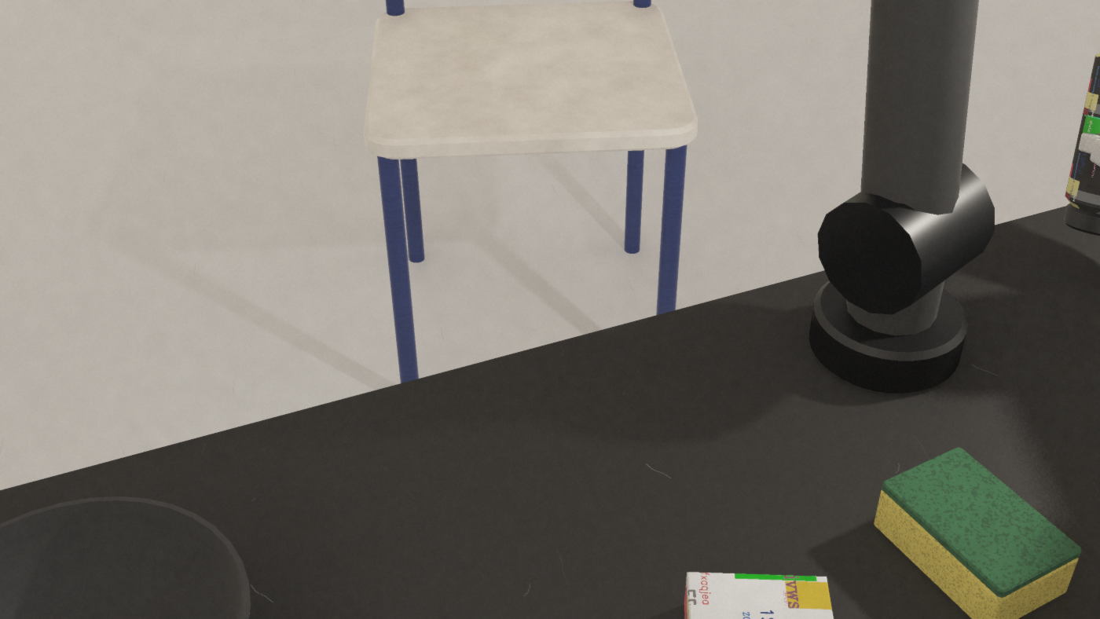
Comparing how far pixel (968, 149) and the sponge located at (976, 537) are from the camera, the farther is pixel (968, 149).
Measured in 3D, the distance from the sponge located at (976, 537) to pixel (665, 575) is 17 centimetres.
The estimated depth of pixel (738, 600) from the camera is 65 centimetres.
The vector from pixel (1017, 532) to pixel (968, 149) has a length of 194 centimetres.
Pixel (1035, 293) has a depth from the camera of 91 centimetres.
From where the picture was taken, pixel (874, 587) is about 69 centimetres away.
